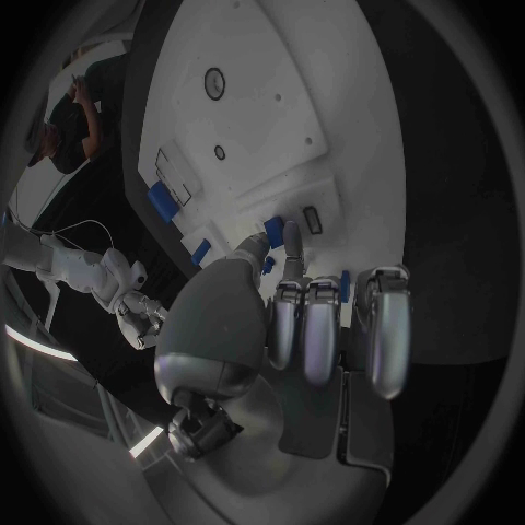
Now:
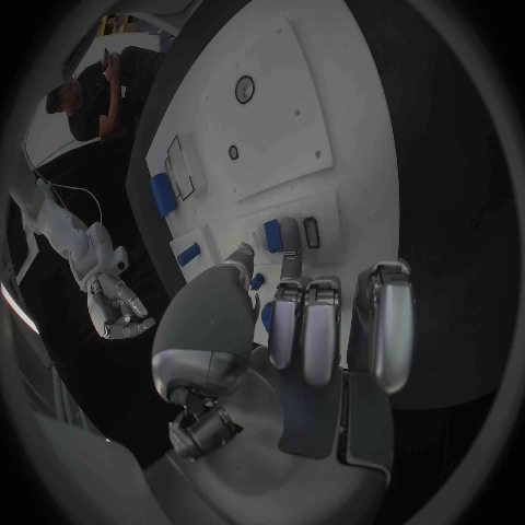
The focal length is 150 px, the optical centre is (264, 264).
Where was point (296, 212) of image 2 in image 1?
[295, 203]
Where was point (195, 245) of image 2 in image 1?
[204, 241]
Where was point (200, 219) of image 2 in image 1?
[204, 216]
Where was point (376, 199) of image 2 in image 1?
[379, 179]
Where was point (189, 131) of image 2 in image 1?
[172, 138]
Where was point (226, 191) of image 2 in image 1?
[223, 188]
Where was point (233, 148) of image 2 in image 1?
[218, 148]
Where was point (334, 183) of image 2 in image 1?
[330, 167]
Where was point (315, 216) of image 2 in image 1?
[314, 204]
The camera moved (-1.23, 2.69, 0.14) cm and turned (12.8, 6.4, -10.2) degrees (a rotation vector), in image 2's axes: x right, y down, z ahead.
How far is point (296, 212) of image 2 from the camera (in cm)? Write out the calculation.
Same point in image 1: (295, 203)
Lens distortion: too large to triangulate
Depth ~ 12.8 cm
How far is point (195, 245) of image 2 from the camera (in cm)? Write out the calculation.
Same point in image 1: (204, 241)
Lens distortion: too large to triangulate
Depth ~ 22.7 cm
